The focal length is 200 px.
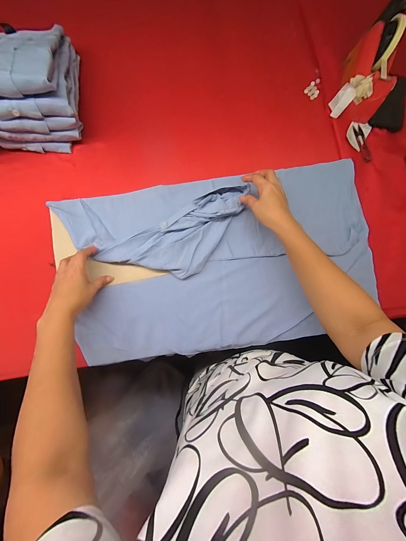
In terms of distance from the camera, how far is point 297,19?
22.90 inches

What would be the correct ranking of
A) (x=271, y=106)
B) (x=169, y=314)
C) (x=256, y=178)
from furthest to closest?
1. (x=271, y=106)
2. (x=169, y=314)
3. (x=256, y=178)

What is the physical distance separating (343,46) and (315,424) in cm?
84.7

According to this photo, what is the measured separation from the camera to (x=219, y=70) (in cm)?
60.9

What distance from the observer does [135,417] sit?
2.679 ft

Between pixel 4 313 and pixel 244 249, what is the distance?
63.0cm

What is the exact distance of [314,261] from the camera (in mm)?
340

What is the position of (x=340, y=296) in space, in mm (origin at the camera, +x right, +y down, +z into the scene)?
(215, 41, 318)

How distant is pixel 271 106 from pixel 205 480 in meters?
0.77

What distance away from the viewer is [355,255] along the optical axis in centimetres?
45.0

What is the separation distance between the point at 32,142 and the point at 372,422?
2.376 ft

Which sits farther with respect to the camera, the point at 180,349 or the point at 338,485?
the point at 180,349

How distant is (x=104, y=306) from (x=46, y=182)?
1.095 ft

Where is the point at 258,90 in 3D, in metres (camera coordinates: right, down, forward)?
(0.161, -0.522, 0.588)

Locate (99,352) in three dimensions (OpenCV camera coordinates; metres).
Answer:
(-0.210, 0.168, 0.414)

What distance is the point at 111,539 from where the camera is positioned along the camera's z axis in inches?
7.13

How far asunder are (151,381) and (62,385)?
73.4cm

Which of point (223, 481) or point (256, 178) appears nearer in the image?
point (223, 481)

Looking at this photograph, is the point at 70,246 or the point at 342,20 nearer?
the point at 70,246

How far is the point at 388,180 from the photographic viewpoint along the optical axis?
49.3 cm

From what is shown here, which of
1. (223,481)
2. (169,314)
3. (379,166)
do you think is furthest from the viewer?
(379,166)

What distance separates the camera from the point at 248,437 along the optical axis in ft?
0.65

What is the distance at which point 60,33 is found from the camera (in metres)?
0.45
